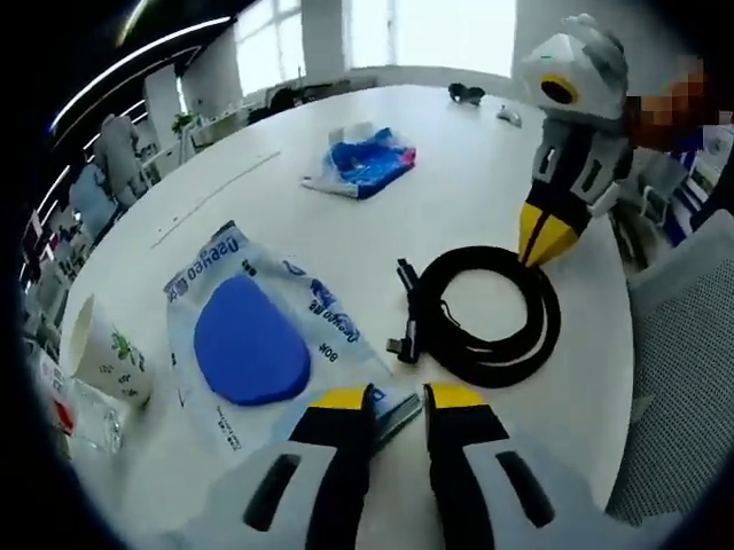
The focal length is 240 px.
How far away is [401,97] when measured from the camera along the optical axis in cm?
77.1

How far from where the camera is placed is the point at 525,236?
6.48 inches

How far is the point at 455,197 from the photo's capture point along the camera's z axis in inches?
9.69

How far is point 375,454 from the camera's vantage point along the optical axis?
10.3 centimetres

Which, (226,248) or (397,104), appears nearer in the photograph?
(226,248)

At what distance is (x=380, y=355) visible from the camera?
0.14 m

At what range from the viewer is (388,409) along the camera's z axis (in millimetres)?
117

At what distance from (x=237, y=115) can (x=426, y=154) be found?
3.07m

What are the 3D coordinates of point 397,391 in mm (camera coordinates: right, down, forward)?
(4, 60, 125)

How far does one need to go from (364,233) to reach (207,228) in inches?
8.54

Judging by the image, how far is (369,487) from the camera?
0.09 metres

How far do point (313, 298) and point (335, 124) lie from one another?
1.719 ft

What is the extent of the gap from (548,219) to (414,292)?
0.369 feet

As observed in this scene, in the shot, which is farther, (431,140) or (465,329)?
(431,140)

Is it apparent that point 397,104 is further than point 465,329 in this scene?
Yes

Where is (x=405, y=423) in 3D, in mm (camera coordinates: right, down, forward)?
(8, 75, 114)

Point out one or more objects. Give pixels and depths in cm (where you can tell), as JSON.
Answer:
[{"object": "coiled black cable", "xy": [482, 315]}, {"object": "table", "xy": [344, 246], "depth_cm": 20.1}, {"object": "paper cup", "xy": [103, 353]}, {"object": "blue wrapped pack", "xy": [361, 164], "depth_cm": 27.4}]

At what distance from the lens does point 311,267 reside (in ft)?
0.62
